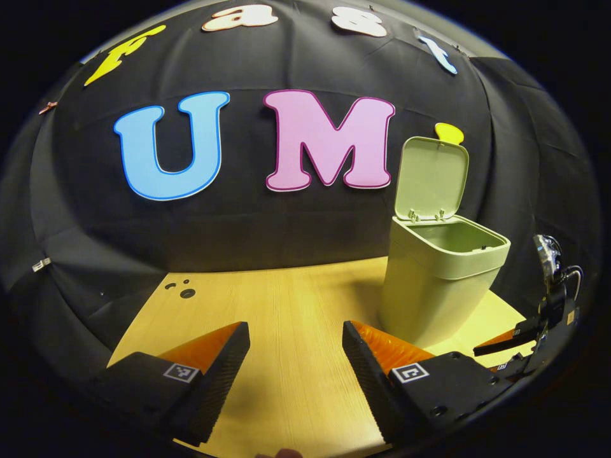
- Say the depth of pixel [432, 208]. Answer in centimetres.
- 38.4 cm.
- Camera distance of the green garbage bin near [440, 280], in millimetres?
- The camera is 241 mm from the green garbage bin near [440, 280].
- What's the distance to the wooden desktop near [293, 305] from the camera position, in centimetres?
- Looks like 49.8 cm.
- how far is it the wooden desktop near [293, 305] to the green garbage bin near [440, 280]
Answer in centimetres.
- It's about 37.4 cm.
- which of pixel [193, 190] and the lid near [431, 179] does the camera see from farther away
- Pixel [193, 190] is further.
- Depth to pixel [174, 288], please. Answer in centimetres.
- Maybe 52.7 cm.
